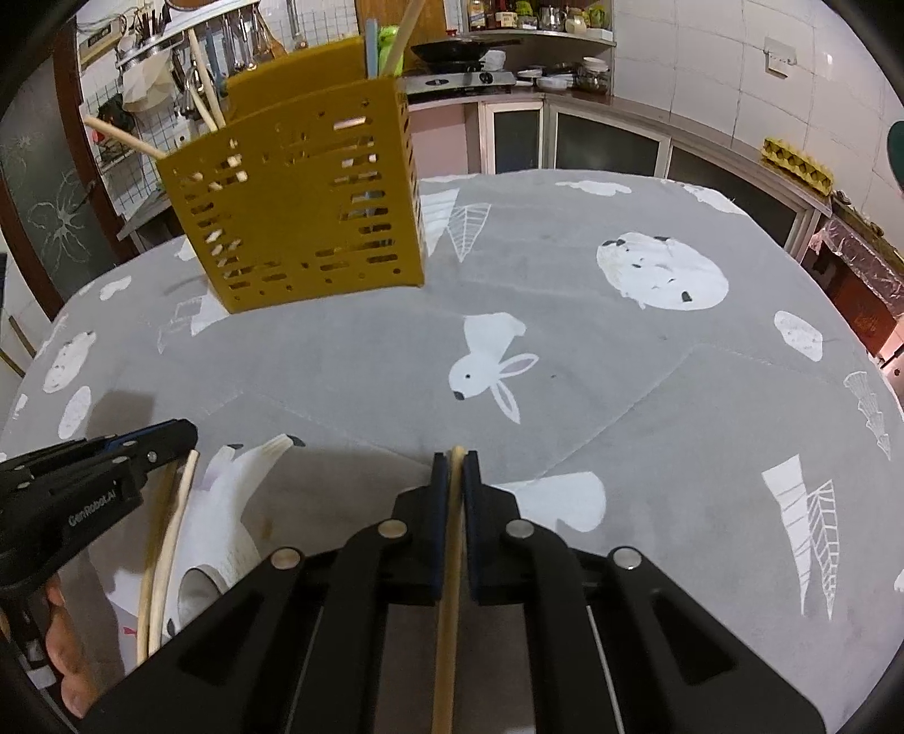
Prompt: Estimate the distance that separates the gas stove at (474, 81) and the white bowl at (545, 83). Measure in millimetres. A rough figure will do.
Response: 374 millimeters

